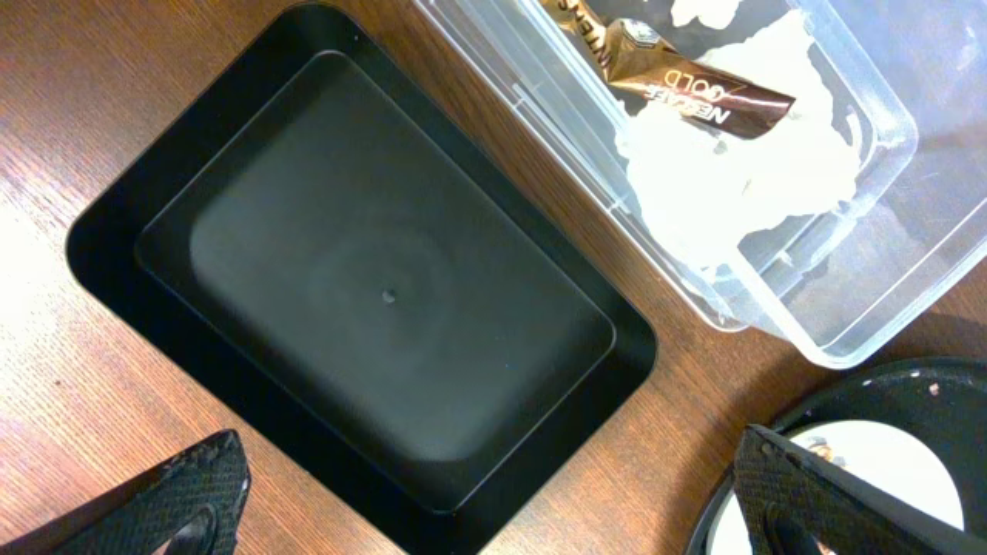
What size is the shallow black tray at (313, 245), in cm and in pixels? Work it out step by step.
True size ≈ 27.6 cm
Opposite edges: (181, 117), (545, 479)
Apparent size = sqrt((545 - 181)^2 + (479 - 117)^2) = 513 px
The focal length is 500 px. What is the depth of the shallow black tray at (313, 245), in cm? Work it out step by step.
Depth = focal length * true size / apparent size = 500 * 27.6 / 513 = 26.9 cm
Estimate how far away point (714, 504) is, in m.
0.33
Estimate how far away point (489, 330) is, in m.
0.31
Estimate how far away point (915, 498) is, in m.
0.35
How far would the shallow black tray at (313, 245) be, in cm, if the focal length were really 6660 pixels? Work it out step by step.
Depth = focal length * true size / apparent size = 6660 * 27.6 / 513 = 358.3 cm
